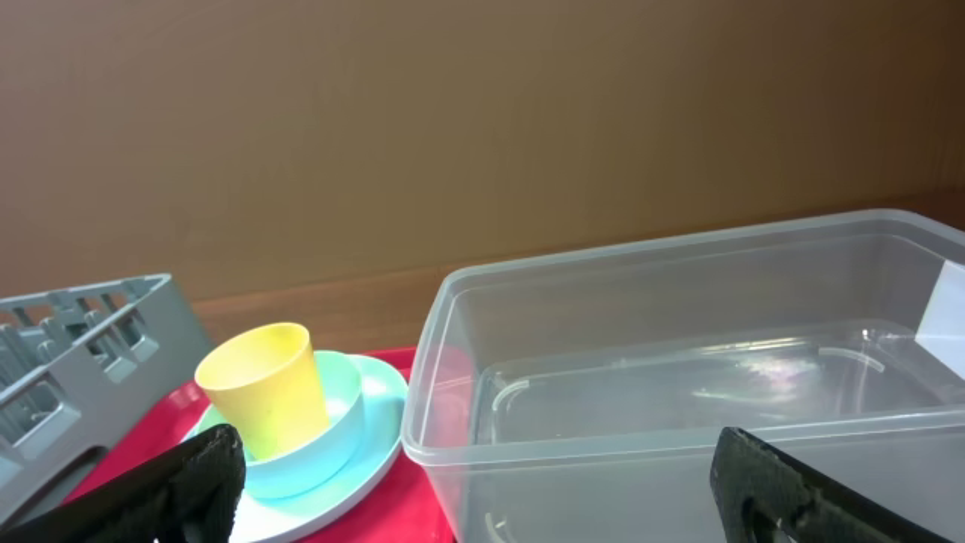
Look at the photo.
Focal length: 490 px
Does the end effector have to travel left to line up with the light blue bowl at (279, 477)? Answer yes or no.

yes

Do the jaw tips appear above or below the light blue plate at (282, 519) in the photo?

above

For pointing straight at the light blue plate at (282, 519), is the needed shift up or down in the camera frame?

down

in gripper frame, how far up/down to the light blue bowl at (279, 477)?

18.1 cm down

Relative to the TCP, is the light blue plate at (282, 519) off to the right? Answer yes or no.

no

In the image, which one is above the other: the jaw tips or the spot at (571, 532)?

the jaw tips

